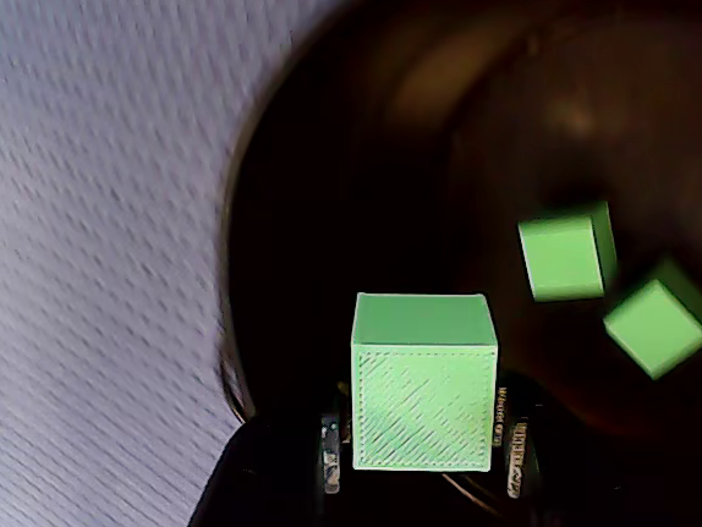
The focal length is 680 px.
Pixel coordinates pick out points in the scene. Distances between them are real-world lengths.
Query: The spot at pixel column 525, row 317 and the spot at pixel column 541, row 142: distance? No need to be exact. Reply in plain English.
Result: Looks like 6cm.
Query: Under 20cm from the camera, the spot at pixel column 642, row 49?
Result: yep
Query: distance camera the spot at pixel column 599, row 133
No need to be exact. Reply in plain English.
Result: Around 18cm.
